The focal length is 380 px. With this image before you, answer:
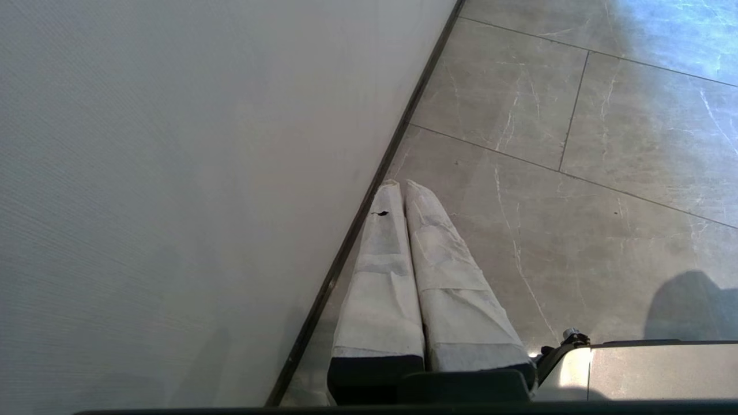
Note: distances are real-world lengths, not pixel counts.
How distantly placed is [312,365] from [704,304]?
751mm

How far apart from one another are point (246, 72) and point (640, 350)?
1.684ft

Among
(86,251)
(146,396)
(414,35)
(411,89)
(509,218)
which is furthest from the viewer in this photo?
(411,89)

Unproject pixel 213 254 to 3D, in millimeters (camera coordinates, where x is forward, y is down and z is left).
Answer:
(326, 35, 135)

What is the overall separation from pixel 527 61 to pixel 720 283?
2.165 feet

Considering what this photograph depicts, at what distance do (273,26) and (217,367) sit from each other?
13.72 inches

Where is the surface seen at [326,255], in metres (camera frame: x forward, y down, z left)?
(0.667, 0.074, 0.076)

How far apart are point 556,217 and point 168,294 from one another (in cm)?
75.6

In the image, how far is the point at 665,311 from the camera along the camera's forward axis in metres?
0.707

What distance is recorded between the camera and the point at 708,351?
1.419ft

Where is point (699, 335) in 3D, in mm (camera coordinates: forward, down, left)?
(687, 224, -611)

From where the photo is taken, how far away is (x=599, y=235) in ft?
2.549

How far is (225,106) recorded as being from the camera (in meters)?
0.273

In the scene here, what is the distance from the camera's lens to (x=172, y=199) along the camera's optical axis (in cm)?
25.6

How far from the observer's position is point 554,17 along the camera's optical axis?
41.87 inches

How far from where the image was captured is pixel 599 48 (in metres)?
1.006

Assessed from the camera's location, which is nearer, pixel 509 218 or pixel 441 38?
pixel 509 218

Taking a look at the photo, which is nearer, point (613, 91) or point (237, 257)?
point (237, 257)

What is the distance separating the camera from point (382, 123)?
724 millimetres

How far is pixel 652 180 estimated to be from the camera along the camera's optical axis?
82.8 centimetres

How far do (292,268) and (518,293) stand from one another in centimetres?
45.5

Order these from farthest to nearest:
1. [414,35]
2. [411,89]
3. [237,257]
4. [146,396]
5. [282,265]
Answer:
1. [411,89]
2. [414,35]
3. [282,265]
4. [237,257]
5. [146,396]

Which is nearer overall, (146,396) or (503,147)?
(146,396)
